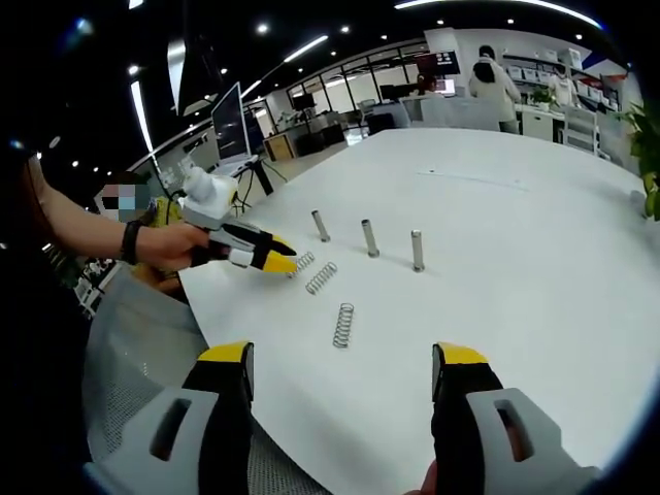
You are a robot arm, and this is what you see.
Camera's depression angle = 35 degrees
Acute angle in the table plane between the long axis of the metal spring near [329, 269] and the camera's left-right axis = 45 degrees
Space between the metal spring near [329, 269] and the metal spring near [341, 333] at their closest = 50 millimeters
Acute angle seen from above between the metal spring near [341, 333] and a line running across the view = 78 degrees
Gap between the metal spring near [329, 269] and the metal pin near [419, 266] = 110 millimeters
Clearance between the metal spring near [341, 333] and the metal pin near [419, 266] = 91 millimeters
